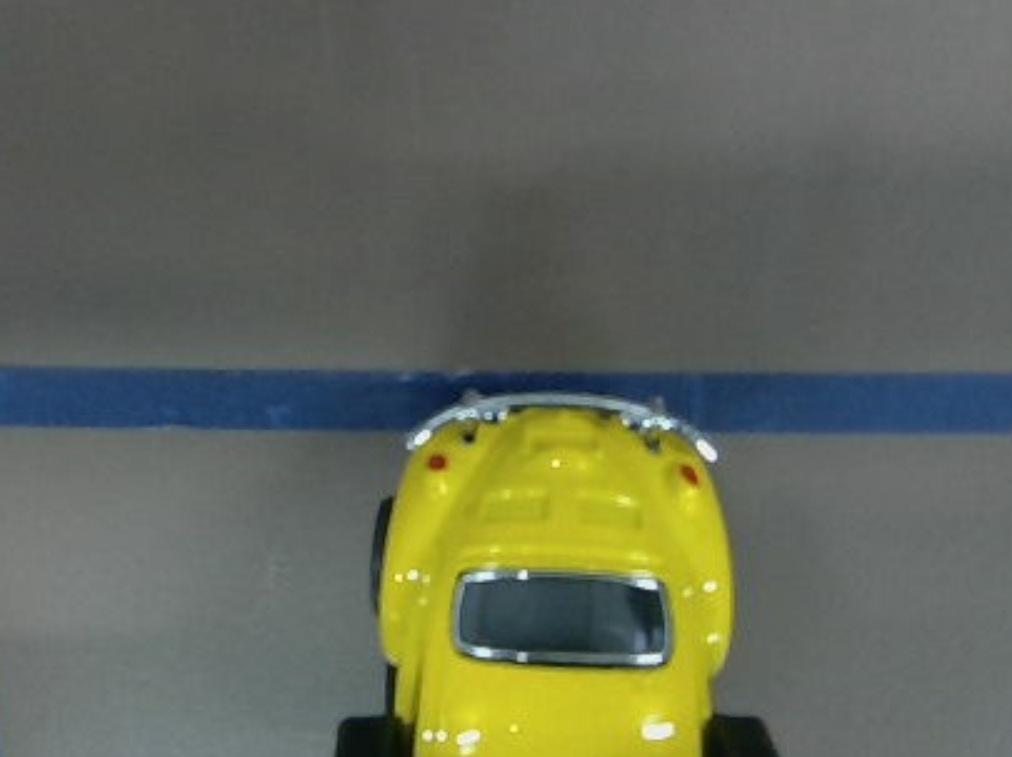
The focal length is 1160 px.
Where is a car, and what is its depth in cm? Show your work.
Pixel: (553, 568)
Edges: (391, 682), (710, 682)
Size in pixels = 710 - 391 = 319 px
Actual size: about 3.9 cm
Depth = focal length * actual size / size in pixels = 1160 * 3.9 / 319 = 14.2 cm
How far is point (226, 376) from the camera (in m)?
0.18
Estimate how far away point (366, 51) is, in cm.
16.2
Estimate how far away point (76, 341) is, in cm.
17.8
